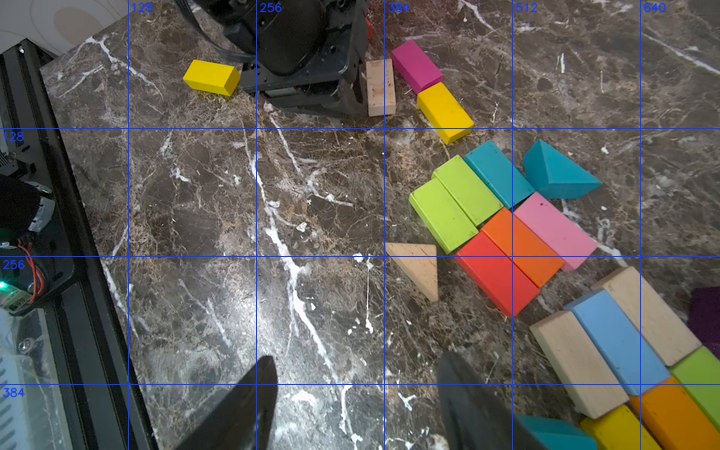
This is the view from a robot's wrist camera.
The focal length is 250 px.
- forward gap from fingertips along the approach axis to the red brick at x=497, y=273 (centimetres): 10.3
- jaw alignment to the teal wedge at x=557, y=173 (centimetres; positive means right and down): [+16.1, -2.9]
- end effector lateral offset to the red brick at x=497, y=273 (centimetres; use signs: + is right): +11.0
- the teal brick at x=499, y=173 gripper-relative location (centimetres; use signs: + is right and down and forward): [+12.5, -2.3, +16.1]
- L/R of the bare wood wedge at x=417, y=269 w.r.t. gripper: right
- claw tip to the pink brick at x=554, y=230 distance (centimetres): 20.2
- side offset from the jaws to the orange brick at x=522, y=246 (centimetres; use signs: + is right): +13.2
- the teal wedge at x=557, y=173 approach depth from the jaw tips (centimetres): 14.0
